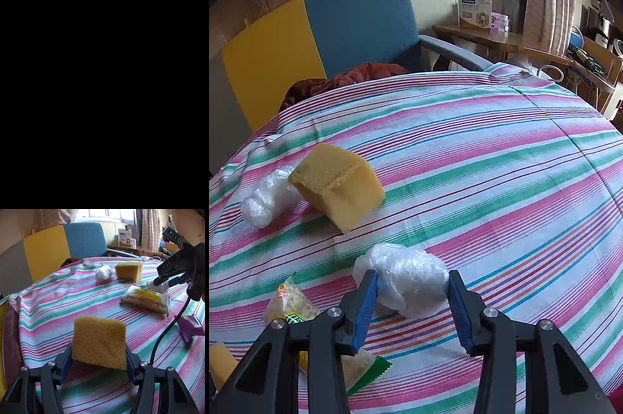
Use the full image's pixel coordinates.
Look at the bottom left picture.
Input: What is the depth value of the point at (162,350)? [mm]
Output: 113 mm
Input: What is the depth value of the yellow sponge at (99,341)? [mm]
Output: 93 mm
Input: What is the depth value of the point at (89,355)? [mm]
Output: 87 mm
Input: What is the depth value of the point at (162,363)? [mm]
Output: 98 mm
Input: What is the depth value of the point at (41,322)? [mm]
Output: 157 mm
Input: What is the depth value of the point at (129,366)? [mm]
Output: 75 mm
